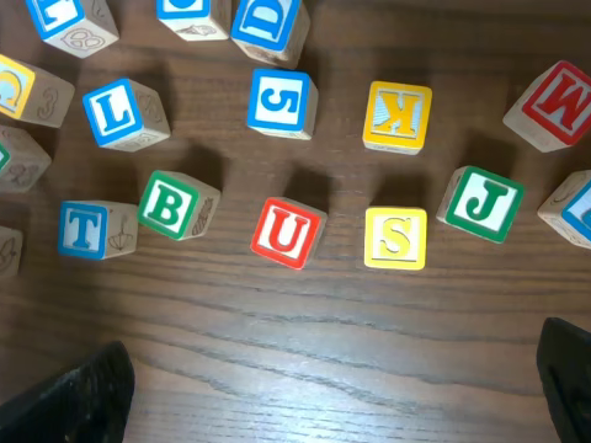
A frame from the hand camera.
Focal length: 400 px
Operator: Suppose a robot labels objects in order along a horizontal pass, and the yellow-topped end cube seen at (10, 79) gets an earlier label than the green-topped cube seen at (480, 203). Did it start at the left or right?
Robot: Left
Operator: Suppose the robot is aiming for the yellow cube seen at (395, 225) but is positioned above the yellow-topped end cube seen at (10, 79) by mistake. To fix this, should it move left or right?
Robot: Right
